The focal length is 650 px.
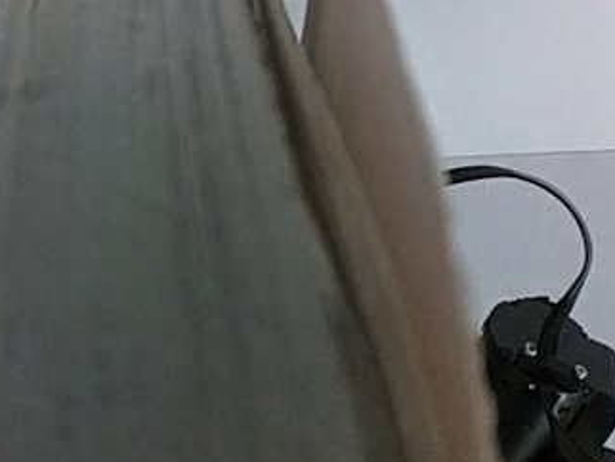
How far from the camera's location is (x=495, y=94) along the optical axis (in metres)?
0.838

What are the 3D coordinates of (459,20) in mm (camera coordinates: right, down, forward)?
(180, -240, 713)

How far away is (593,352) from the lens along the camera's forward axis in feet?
0.851

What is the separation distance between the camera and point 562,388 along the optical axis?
0.798 feet

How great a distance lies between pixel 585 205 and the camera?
0.876 metres

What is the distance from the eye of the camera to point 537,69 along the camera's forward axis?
30.43 inches

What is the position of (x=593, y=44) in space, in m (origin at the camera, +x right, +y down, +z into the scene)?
(0.347, -0.218, 0.713)

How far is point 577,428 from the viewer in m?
0.257

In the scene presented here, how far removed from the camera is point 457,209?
955mm

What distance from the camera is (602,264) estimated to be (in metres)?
0.837

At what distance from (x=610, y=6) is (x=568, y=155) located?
30.1 cm

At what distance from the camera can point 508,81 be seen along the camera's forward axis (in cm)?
80.6

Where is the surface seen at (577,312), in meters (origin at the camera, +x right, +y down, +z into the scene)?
(0.367, 0.107, 0.827)
